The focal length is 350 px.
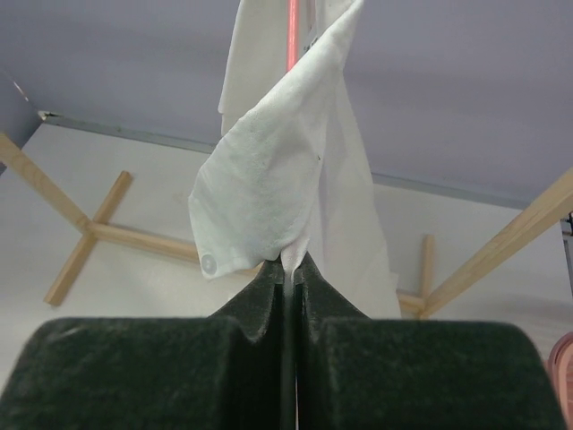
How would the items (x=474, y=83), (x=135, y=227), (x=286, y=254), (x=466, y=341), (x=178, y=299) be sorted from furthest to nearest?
(x=135, y=227) → (x=178, y=299) → (x=474, y=83) → (x=286, y=254) → (x=466, y=341)

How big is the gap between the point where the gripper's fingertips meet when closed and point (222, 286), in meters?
0.475

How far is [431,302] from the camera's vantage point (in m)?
0.522

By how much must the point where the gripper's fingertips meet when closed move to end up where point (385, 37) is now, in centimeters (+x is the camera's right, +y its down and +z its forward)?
(12.9, -26.8, 33.1)

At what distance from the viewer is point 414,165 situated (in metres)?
0.681

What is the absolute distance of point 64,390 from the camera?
0.031 metres

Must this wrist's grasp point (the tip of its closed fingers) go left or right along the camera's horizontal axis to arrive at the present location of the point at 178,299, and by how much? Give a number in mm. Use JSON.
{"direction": "left", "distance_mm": 190}

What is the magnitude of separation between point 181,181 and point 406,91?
45.1 cm

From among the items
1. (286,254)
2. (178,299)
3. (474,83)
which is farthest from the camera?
(178,299)

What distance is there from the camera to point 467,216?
0.666 metres

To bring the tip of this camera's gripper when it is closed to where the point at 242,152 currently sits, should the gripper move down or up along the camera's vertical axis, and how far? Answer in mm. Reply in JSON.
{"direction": "up", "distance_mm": 37}

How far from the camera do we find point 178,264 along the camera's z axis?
619mm

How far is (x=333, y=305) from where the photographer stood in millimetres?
88

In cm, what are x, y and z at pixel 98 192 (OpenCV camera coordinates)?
(-38.7, -5.5, 69.7)

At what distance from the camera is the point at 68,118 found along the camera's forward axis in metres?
0.797

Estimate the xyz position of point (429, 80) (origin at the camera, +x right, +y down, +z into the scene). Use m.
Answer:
(0.204, -0.208, 0.521)

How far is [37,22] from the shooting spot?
1.935 ft

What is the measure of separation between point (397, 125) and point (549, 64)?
22.1 centimetres

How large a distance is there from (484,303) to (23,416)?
0.661 meters

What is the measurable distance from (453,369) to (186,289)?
0.606 m

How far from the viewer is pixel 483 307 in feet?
1.895

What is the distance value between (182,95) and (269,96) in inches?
24.29

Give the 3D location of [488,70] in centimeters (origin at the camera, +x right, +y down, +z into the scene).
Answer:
(27.5, -21.0, 48.8)

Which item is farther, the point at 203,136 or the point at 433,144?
the point at 203,136

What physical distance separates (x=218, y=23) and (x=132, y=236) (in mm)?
374

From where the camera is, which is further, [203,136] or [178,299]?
[203,136]
